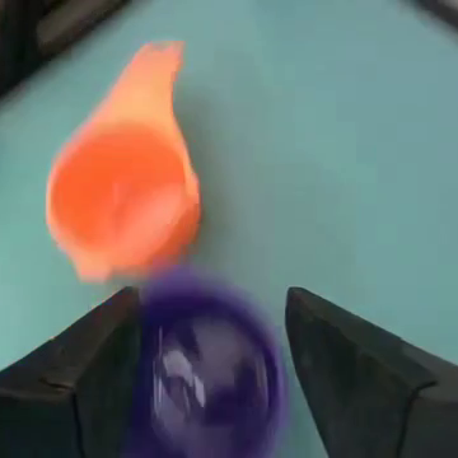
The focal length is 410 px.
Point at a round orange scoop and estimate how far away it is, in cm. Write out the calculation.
Pixel: (124, 182)
Endpoints: (53, 170), (187, 155)
Span in the image = sqrt((187 - 53)**2 + (170 - 155)**2) = 135 px
Physical span ~ 7.3 cm
Distance = focal length * physical span / span in the image = 410 * 7.3 / 135 = 22.2 cm
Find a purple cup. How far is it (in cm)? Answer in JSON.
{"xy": [208, 392], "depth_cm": 20.2}
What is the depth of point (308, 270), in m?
0.21
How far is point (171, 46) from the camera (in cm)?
28.5
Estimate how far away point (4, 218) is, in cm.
27.8
